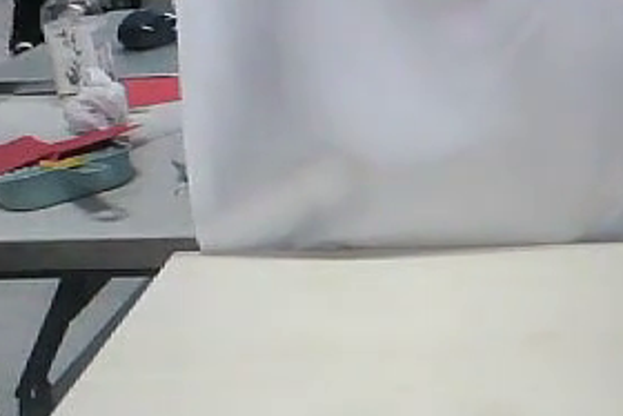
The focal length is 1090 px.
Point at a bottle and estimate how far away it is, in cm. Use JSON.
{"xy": [72, 16], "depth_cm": 100.0}
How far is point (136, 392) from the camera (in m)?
0.572
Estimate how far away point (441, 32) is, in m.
0.648
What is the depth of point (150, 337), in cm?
62.8
